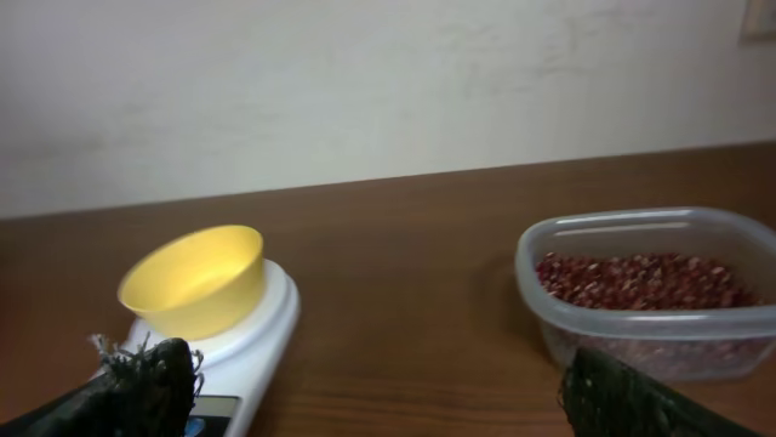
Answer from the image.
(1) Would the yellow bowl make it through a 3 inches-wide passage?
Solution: no
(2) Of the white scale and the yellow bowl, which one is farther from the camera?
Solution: the yellow bowl
